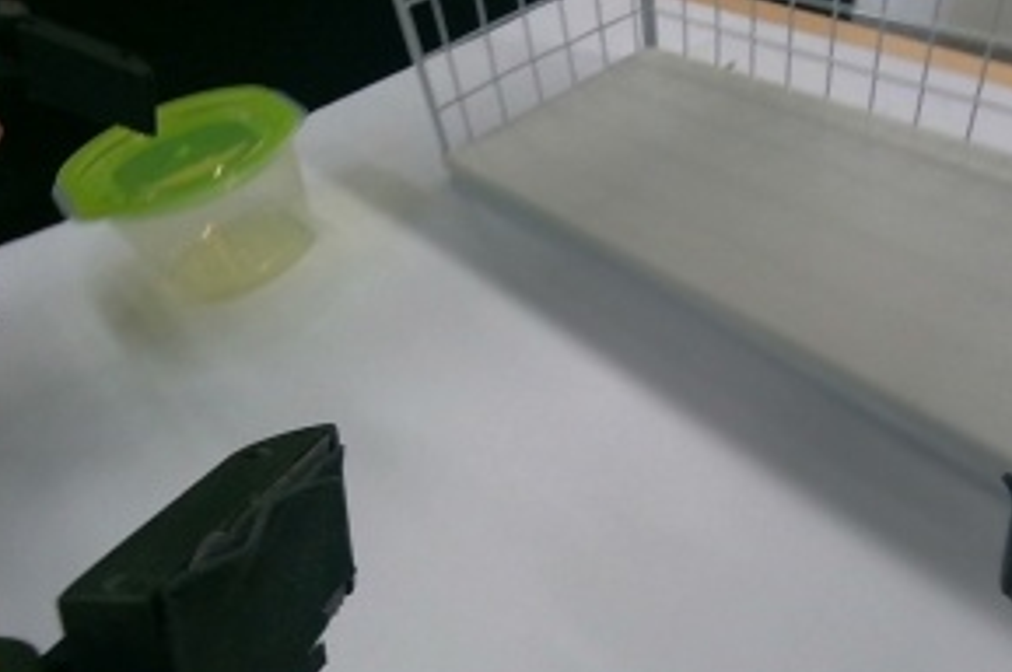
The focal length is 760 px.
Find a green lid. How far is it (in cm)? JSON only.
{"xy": [134, 176], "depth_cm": 33.7}
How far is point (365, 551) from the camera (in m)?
0.255
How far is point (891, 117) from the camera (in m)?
0.363
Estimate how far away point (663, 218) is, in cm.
33.2
